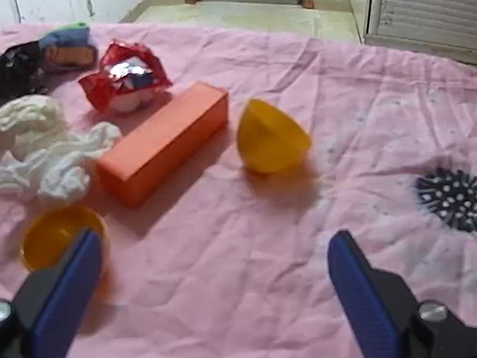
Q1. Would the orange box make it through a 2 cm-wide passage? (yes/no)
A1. no

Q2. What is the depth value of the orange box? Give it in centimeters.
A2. 19.3

